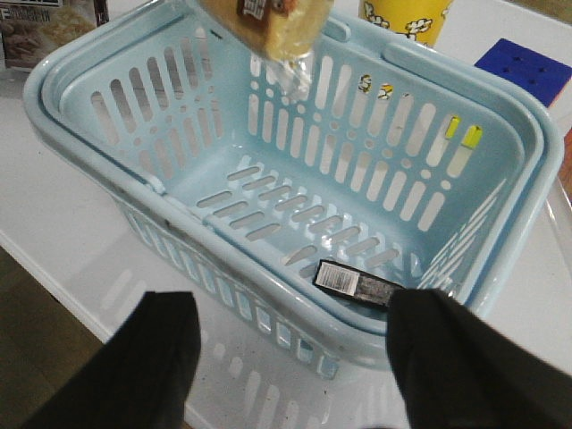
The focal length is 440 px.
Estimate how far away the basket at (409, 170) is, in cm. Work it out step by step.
Physical span ≈ 25.5 cm
Opposite edges: (200, 284), (365, 23)
Span in pixels = √((365 − 200)² + (284 − 23)²) = 309 px
Distance from the camera = focal length × physical span / span in pixels = 440 × 25.5 / 309 = 36.3 cm
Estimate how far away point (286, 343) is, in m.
0.352
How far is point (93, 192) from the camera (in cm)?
46.8
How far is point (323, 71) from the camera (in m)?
0.381
